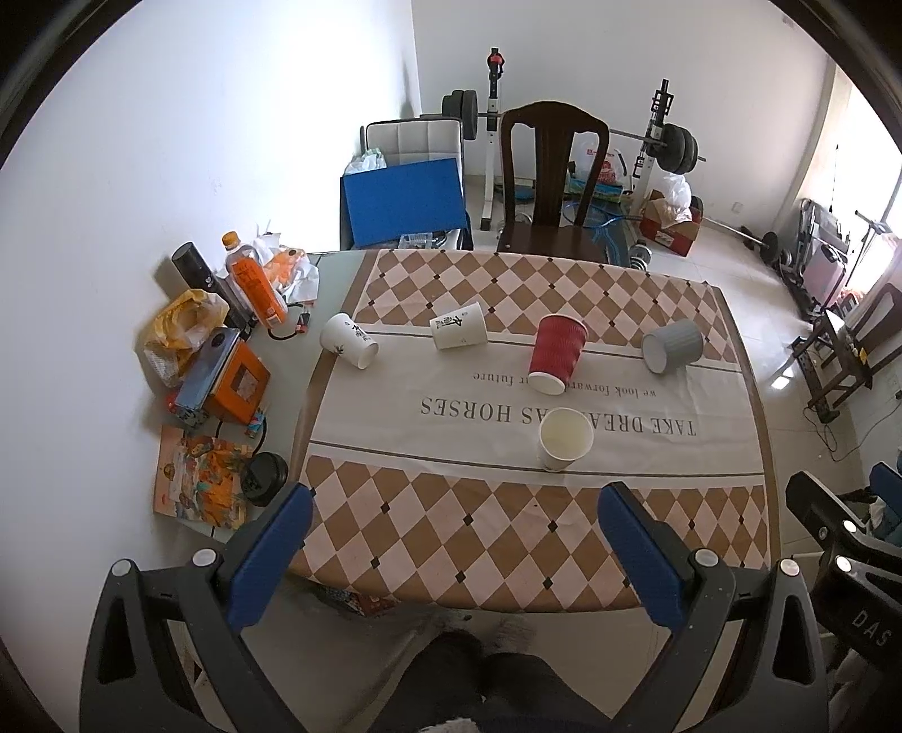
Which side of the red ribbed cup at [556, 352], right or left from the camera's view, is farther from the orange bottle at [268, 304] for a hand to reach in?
right
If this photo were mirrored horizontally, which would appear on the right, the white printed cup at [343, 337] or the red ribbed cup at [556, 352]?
the white printed cup
